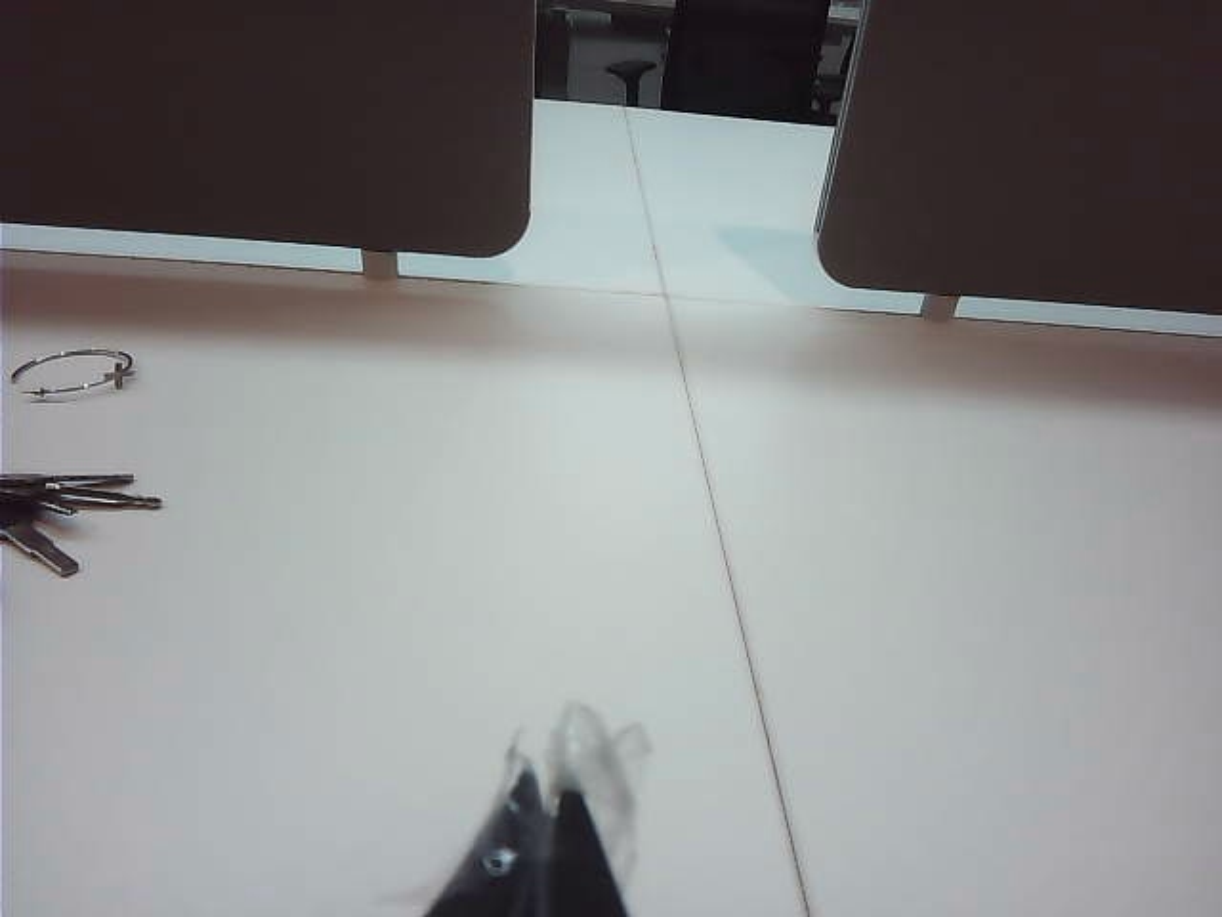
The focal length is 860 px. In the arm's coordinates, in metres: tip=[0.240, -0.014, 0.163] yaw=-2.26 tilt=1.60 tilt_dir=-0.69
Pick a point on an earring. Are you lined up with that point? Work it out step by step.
Earring: at (121, 377)
Going straight down, the gripper lands: below the image
Error right in the image ≈ -0.251 m
Error up in the image ≈ 0.356 m
Image right, in the arm's axes = (cos(yaw), sin(yaw)) = (cos(-2.26), sin(-2.26)) = (-0.636, -0.772)
Image up, in the arm's axes = (-sin(yaw), cos(yaw)) = (0.772, -0.636)
Move = error right × image right + error up × image up = -0.251 × (-0.636, -0.772) + 0.356 × (0.772, -0.636) = (0.434, -0.033) m
New position = tip + move = (0.240, -0.014) + (0.434, -0.033) = (0.674, -0.047) m
Length of the move = √(0.434² + (-0.033)²) = 0.435 m
Lined up (within 0.02 m)? 0.435 ≥ 0.02, so no
